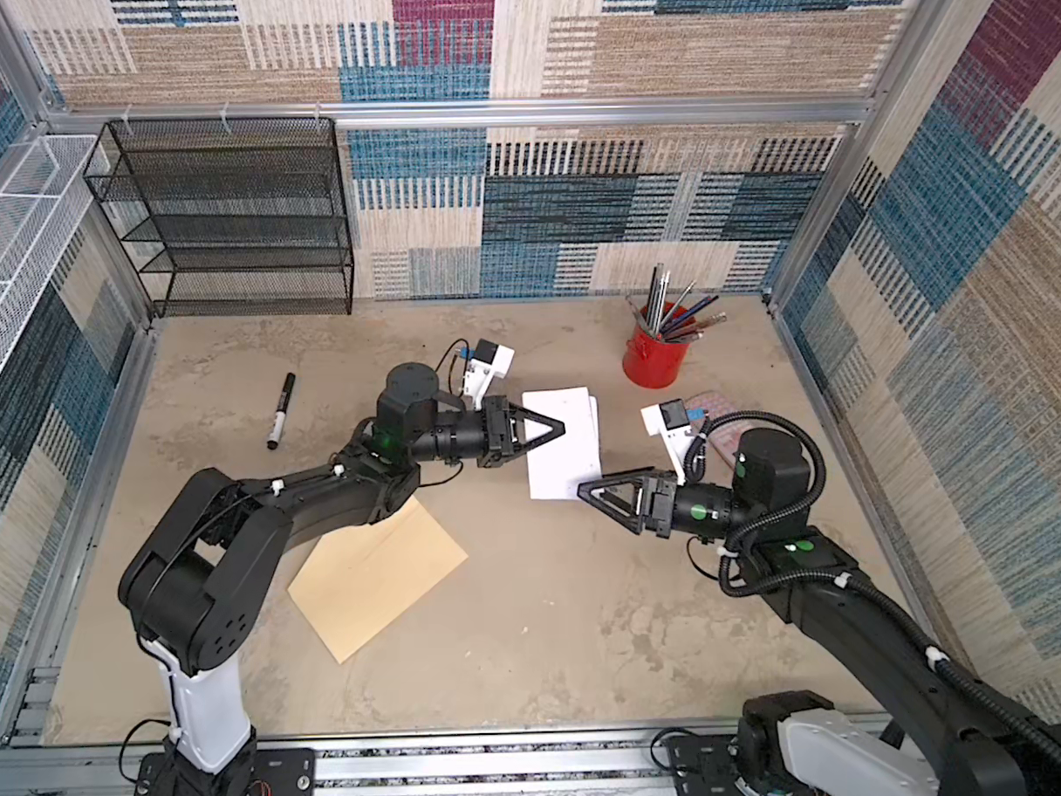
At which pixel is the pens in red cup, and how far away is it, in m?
(671, 318), 1.069 m
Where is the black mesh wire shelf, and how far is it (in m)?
(211, 209), 1.109 m
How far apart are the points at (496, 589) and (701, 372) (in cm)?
52.6
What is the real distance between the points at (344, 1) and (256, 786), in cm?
94.6
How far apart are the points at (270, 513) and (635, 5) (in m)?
0.780
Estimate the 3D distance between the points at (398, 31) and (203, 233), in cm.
48.2
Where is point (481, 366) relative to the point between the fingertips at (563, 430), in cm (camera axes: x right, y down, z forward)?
-9.7, -7.7, 0.6
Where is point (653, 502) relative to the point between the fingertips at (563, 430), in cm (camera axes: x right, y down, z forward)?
7.6, 6.5, -9.8
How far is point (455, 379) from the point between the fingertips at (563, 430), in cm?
14.4
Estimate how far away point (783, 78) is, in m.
0.946
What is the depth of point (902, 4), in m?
0.864
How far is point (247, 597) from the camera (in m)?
0.491
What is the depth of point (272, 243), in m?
1.156
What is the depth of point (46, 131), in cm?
93.0
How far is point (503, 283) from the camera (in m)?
1.248
